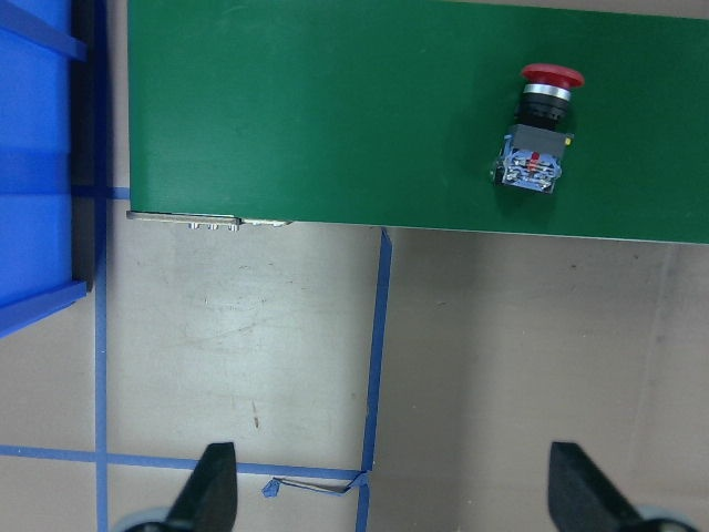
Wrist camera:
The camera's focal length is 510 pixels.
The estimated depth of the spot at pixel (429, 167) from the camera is 36 centimeters.
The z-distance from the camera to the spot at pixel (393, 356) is 45 centimeters.
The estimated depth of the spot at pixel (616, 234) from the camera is 36 centimeters.
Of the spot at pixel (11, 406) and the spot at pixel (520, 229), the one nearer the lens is the spot at pixel (520, 229).
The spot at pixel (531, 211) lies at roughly 36 centimeters from the camera.
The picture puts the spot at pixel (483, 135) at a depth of 35 centimeters.
